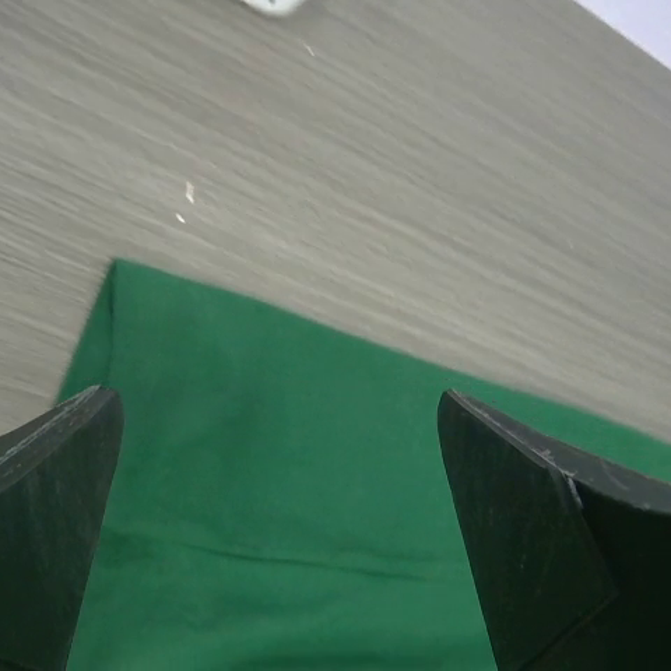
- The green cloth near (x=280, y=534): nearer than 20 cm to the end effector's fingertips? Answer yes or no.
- yes
